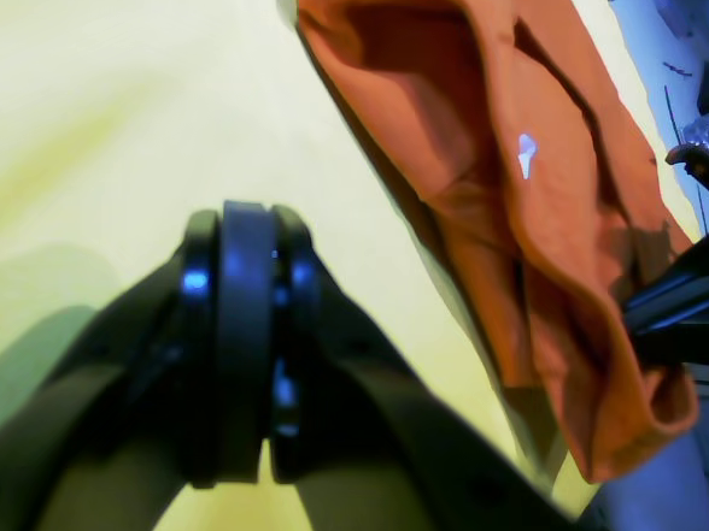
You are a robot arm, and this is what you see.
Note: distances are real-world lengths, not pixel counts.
Distance from the spot at pixel 311,15 to the spot at pixel 186,1? Answer in a sentence.
Answer:
That's roughly 5.7 centimeters.
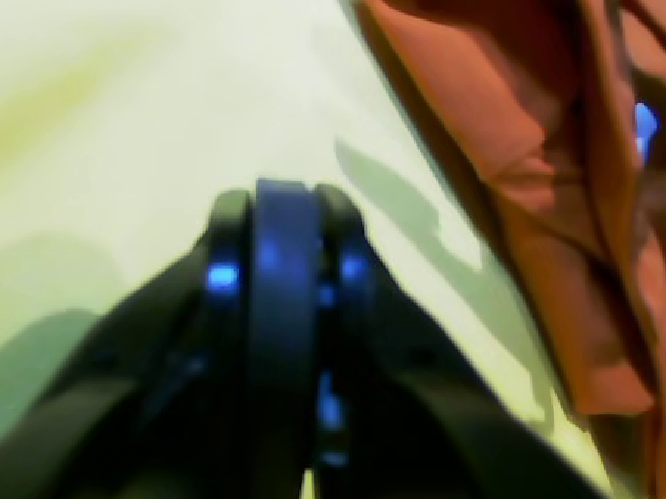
Distance from the spot at pixel 2,339 to the spot at pixel 89,193? Answer in a sentence.
Answer:
That's roughly 3.5 centimeters.
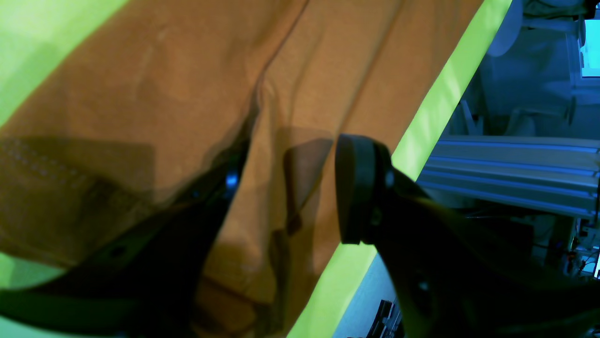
Distance from the spot at pixel 487,192 to the spot at pixel 439,47? Answer in a sentence.
Answer:
That's roughly 18.9 centimeters.
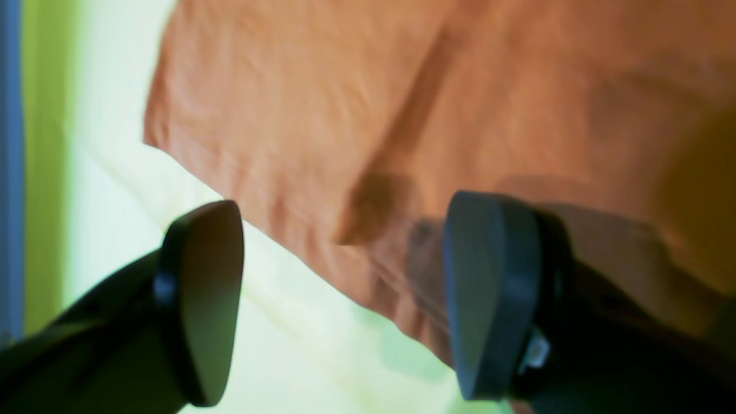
Distance from the spot at pixel 344,174 to the spot at pixel 708,286? Answer in a sentence.
Answer:
That's roughly 12.0 centimeters.
